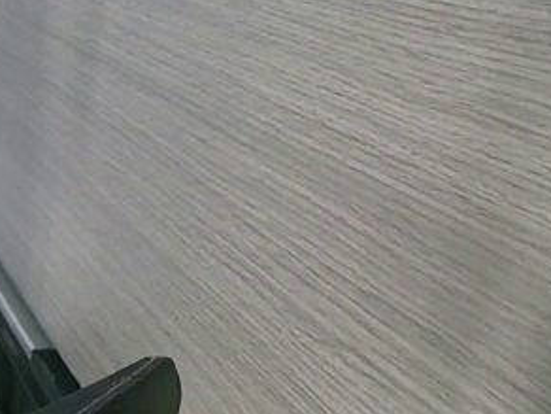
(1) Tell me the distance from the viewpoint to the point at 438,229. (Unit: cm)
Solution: 18.7
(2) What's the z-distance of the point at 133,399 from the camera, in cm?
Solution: 13.0
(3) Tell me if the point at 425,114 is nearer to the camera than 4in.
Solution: no
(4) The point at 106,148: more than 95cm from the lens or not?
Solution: no
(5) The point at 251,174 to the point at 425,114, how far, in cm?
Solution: 8.7
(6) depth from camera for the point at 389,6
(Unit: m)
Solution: 0.207
